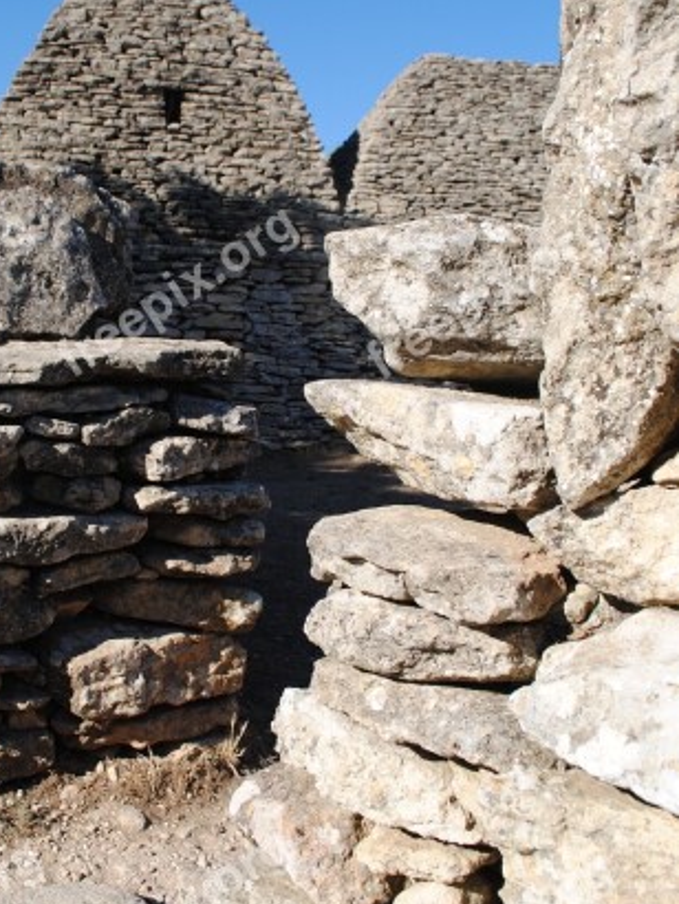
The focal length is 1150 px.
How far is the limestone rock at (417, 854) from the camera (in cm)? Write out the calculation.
Edges: (362, 835), (493, 865)
Physical span ≈ 25.4 cm
Span in the image = √((493 − 362)² + (865 − 835)²) = 134 px
Depth = focal length × physical span / span in the image = 1150 × 25.4 / 134 = 218.0 cm
